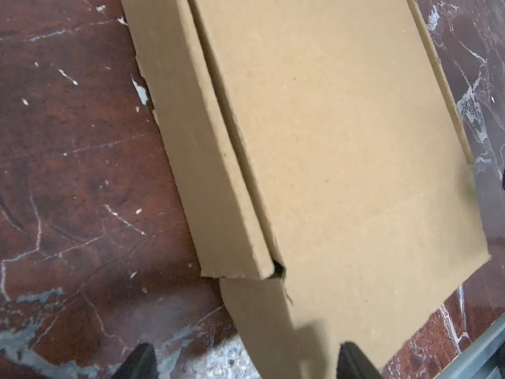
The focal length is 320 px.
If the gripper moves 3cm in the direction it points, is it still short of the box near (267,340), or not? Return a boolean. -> false
